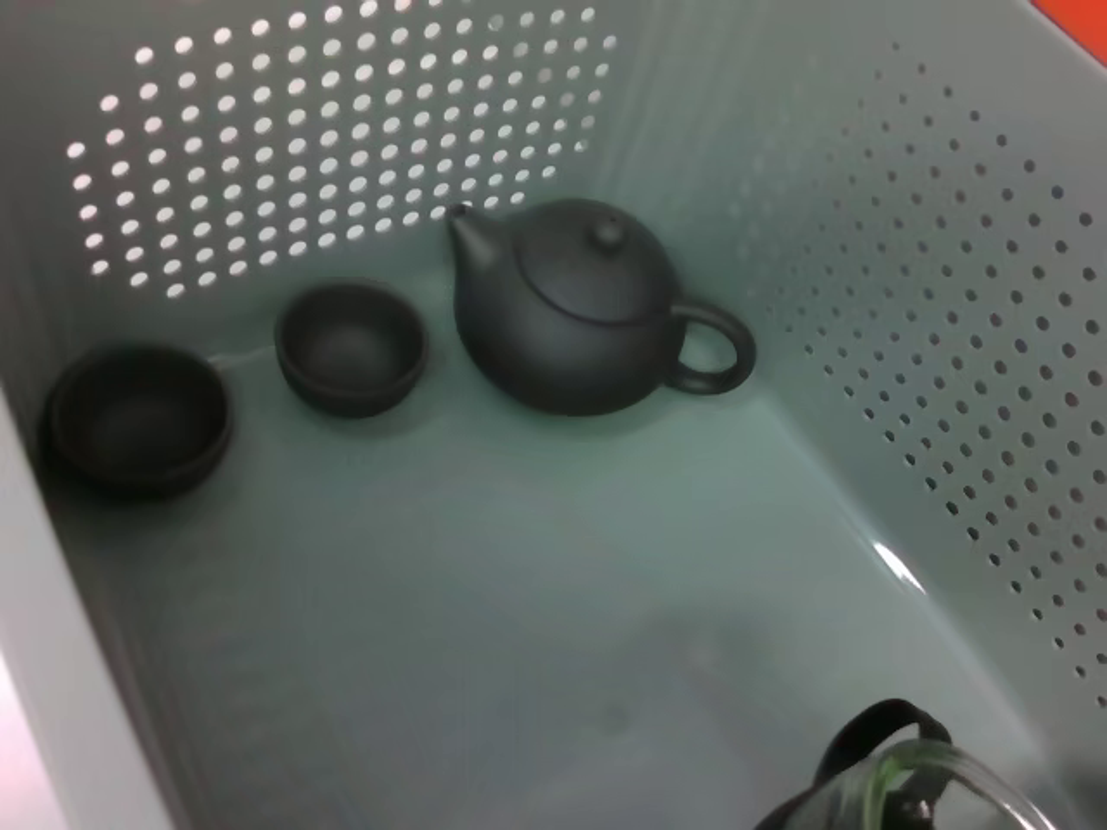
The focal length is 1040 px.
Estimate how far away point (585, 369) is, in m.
0.341
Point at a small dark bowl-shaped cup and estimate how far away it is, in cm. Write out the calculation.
Location: (351, 338)
Edge pixels: (277, 351), (428, 351)
Size in pixels = 428 − 277 = 151 px
Actual size ≈ 4.8 cm
Depth = focal length × actual size ÷ size in pixels = 1040 × 4.8 ÷ 151 = 33.1 cm
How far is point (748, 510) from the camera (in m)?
0.369
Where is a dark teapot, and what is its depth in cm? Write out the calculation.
Location: (575, 315)
Edge pixels: (455, 314), (695, 302)
Size in pixels = √((695 − 455)² + (314 − 302)²) = 240 px
Actual size ≈ 8.3 cm
Depth = focal length × actual size ÷ size in pixels = 1040 × 8.3 ÷ 240 = 36.0 cm
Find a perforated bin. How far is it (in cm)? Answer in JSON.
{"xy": [462, 609], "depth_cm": 32.6}
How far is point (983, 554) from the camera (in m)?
0.338
